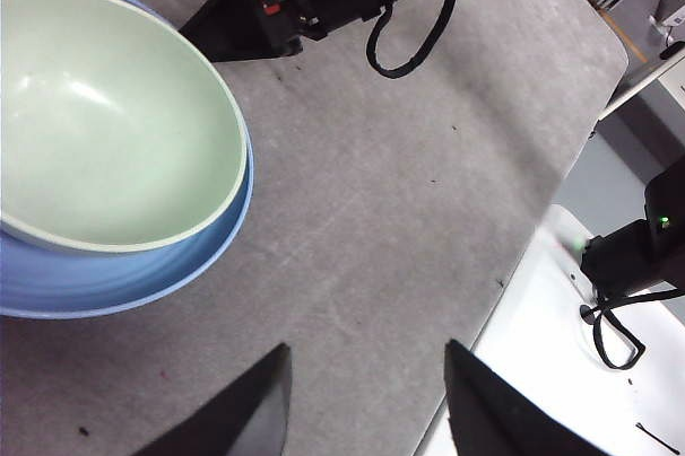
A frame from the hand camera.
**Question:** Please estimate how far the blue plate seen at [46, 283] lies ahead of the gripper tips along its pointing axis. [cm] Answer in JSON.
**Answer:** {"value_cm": 9.6}

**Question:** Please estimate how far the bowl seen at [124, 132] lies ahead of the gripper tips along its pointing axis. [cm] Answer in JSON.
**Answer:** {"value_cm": 18.1}

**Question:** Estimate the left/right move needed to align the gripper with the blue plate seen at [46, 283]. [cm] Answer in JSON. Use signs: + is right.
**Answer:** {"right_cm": -14.0}

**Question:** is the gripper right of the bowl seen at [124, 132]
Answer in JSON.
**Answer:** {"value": true}

